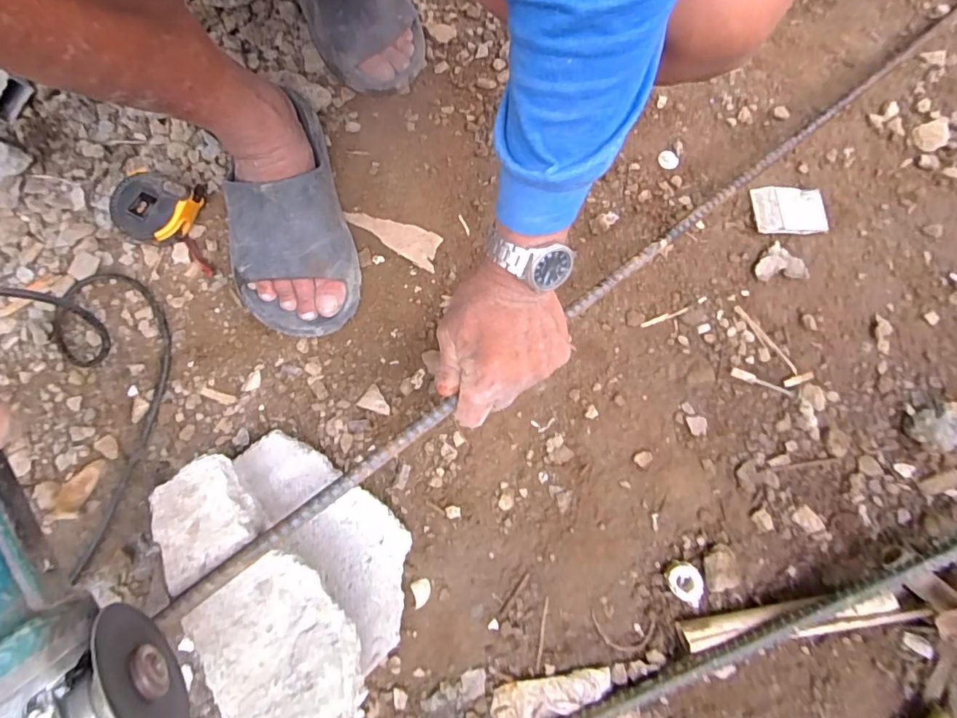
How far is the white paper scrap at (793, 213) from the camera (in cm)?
52.9
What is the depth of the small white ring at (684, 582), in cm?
40.9
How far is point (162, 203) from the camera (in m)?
0.487
